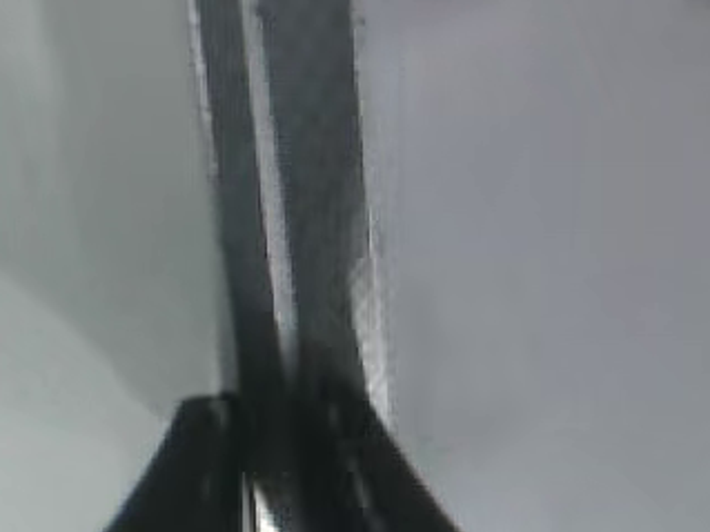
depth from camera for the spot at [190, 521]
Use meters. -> 0.089
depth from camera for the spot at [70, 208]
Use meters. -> 0.138
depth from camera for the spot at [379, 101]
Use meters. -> 0.129
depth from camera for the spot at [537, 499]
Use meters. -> 0.156
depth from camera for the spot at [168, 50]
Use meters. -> 0.130
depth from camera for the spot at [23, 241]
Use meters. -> 0.139
